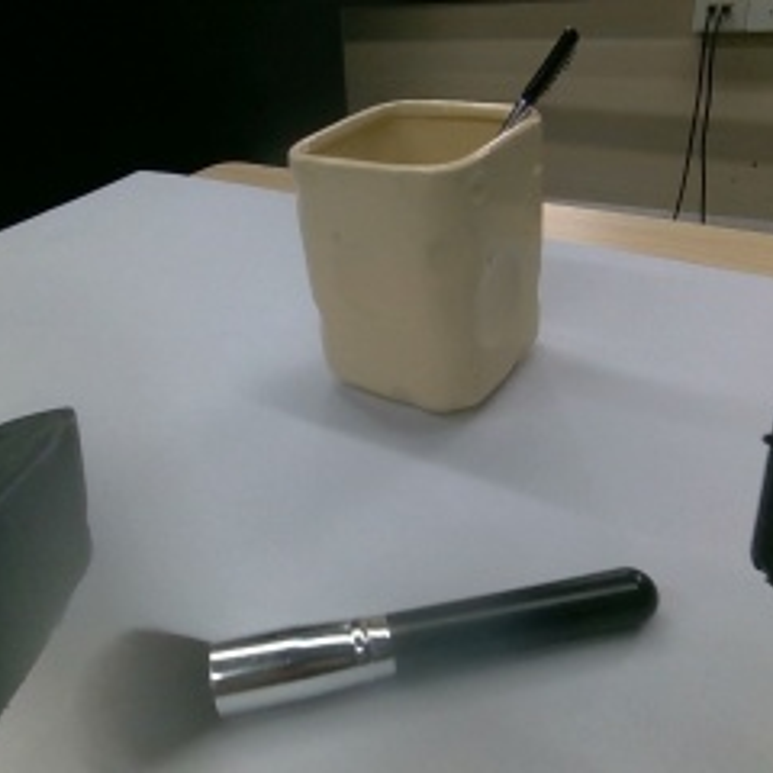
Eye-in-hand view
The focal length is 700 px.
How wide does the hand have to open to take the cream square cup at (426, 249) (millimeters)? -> 93 mm
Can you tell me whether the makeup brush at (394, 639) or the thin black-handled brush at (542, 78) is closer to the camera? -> the makeup brush
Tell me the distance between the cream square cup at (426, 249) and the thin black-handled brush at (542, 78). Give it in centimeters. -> 8.3 cm
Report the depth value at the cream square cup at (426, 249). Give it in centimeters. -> 24.7 cm
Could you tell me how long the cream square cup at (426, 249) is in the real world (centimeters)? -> 13.2 cm
